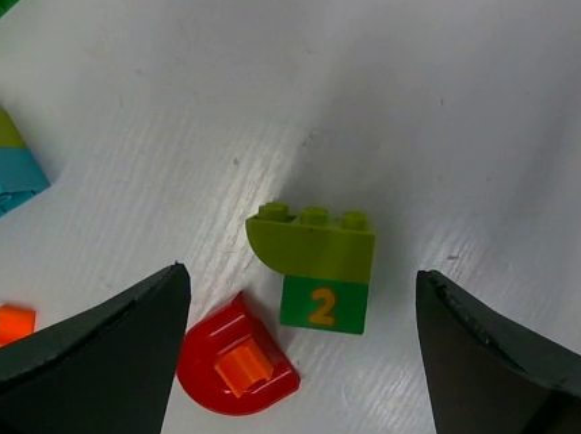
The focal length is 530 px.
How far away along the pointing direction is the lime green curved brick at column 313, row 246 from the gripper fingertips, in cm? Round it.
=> To be level with the lime green curved brick at column 313, row 246, the gripper must still advance 3 cm.
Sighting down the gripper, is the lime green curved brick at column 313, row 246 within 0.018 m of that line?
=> No
